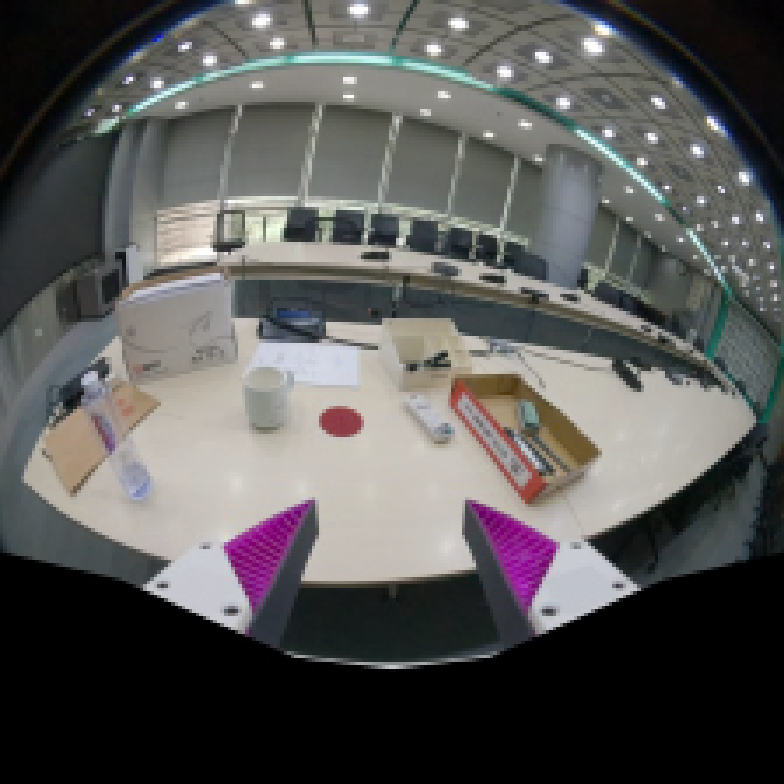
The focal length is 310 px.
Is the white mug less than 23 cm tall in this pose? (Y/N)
Y
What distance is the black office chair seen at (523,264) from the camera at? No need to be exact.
335 cm
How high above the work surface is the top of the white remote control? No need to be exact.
3 cm
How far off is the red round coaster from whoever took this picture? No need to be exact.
63 cm
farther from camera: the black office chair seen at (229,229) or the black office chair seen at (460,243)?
the black office chair seen at (460,243)
